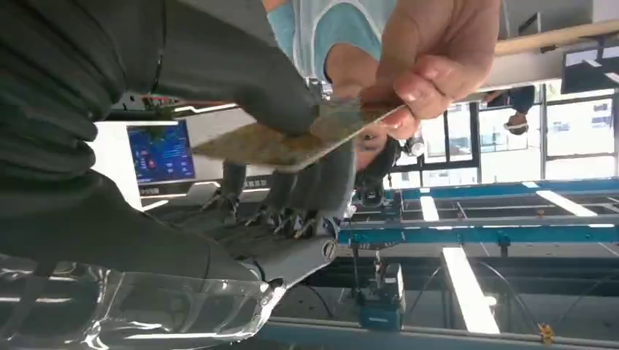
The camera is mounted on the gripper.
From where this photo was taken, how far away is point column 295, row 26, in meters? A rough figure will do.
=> About 0.72 m
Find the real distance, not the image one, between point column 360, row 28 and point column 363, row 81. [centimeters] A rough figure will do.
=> About 10 cm
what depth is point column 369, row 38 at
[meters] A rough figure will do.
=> About 0.62 m
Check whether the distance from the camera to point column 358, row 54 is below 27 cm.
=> Nope
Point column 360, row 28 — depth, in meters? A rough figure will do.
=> About 0.62 m
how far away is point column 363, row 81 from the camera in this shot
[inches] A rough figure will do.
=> About 26 in
